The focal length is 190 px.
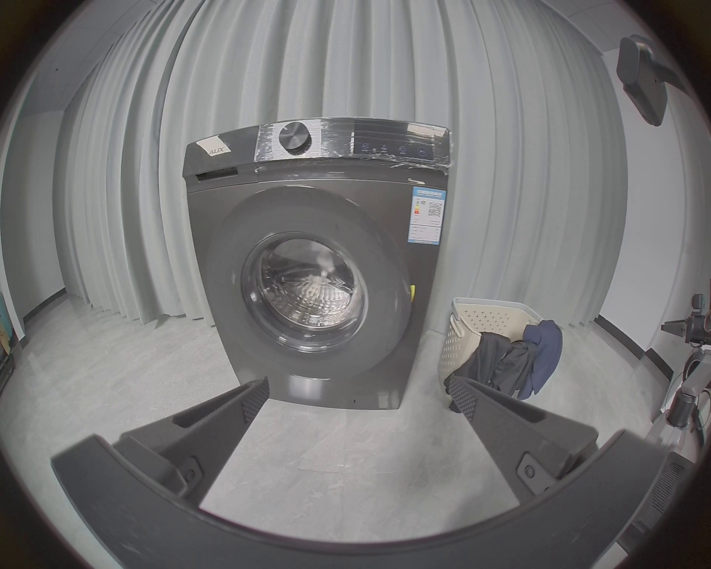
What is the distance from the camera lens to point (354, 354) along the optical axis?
45.4 centimetres

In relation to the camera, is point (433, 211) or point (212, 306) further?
point (212, 306)

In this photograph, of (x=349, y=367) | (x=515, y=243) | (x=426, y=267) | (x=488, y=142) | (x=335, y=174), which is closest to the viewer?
(x=335, y=174)

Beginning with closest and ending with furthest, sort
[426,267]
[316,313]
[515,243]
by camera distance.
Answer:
[426,267]
[316,313]
[515,243]

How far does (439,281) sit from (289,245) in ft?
2.667

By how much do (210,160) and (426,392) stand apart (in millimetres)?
1008

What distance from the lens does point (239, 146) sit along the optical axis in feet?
0.993

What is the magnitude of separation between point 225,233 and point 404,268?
380 mm

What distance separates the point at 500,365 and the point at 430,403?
30.9 centimetres

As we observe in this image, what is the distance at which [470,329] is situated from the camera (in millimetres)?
531

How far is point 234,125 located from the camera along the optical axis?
2.134ft

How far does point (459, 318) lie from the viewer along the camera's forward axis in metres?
0.601

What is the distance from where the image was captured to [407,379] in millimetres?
537

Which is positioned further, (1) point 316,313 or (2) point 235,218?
(1) point 316,313

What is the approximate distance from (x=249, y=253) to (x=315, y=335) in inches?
10.92

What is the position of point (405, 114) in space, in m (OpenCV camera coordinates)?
(0.214, -0.721, 0.640)

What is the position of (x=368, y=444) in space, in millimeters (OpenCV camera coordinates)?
(43, 517, 509)

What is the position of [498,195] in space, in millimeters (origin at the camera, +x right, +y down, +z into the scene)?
(709, -438, 763)

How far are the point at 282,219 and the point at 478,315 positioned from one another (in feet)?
2.657

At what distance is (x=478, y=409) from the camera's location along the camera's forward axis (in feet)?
0.223

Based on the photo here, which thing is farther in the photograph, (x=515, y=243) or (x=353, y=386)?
(x=515, y=243)

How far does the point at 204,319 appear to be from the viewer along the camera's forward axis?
1.050 metres

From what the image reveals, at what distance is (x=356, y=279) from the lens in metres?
0.406
